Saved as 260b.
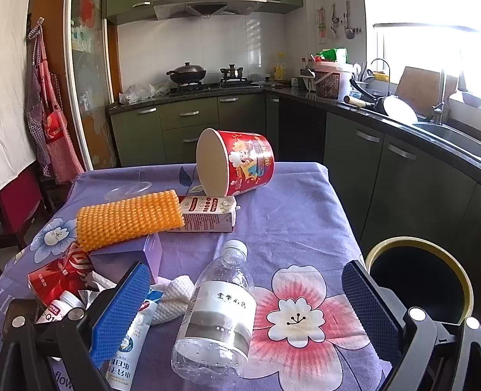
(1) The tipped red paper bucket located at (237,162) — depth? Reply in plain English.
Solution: Estimated at 32.0 cm.
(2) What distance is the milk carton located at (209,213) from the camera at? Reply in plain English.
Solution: 31.6 cm or so.
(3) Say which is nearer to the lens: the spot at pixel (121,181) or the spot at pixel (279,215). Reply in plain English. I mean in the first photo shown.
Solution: Closer: the spot at pixel (279,215)
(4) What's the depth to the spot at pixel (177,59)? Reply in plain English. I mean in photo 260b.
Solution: Estimated at 192.7 cm.
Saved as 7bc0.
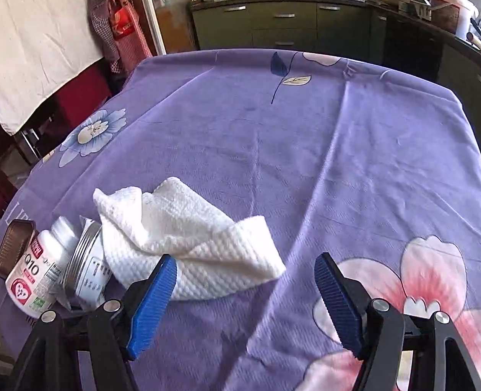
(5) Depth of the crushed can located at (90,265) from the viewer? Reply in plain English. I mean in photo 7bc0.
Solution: 12.5 cm or so.
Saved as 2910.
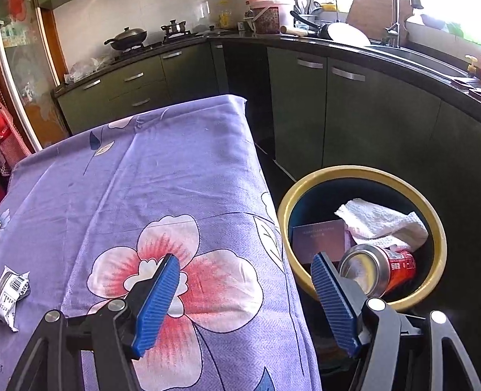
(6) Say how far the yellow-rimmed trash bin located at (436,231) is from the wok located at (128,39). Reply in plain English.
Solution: Somewhere around 210.0 cm.
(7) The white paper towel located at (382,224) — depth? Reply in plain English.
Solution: Close to 27.7 cm.
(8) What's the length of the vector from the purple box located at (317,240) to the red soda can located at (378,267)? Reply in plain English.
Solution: Best guess: 10.3 cm.
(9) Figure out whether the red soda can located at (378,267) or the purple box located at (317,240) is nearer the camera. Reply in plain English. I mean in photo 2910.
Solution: That would be the red soda can.
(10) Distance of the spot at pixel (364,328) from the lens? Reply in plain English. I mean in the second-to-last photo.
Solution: Around 6.3 cm.
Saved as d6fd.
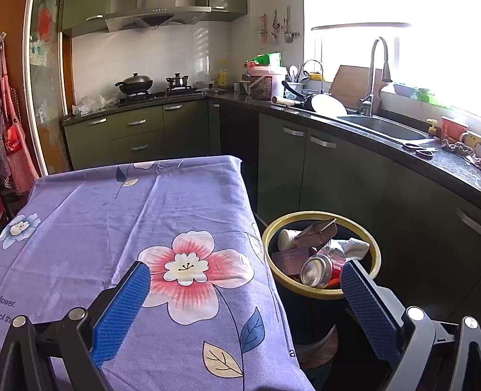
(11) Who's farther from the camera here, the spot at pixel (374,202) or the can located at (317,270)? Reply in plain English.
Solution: The farther one is the spot at pixel (374,202).
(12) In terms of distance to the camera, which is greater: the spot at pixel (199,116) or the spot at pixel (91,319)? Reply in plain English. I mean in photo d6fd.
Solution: I think the spot at pixel (199,116).
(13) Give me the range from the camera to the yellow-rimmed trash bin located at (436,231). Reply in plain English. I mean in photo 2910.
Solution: Its depth is about 22.7 cm.
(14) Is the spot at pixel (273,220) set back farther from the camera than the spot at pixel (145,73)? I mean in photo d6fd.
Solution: Nope
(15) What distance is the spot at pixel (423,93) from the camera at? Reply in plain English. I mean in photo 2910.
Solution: The spot at pixel (423,93) sits about 37.4 cm away.
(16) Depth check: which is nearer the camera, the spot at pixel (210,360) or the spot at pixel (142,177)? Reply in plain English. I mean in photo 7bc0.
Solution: The spot at pixel (210,360) is closer to the camera.
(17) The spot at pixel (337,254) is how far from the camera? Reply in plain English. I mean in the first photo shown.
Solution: Approximately 30.4 cm.
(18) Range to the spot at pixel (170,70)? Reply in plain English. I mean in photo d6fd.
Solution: Roughly 210.1 cm.
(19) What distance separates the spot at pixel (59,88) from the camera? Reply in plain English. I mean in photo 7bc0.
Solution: The camera is 80.0 cm from the spot at pixel (59,88).
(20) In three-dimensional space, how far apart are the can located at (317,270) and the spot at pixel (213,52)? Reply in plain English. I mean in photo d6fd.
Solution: 251.8 cm
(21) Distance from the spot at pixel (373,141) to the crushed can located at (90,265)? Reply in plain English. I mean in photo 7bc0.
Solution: About 26.6 cm apart.
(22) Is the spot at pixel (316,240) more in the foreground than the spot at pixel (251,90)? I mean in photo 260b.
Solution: Yep
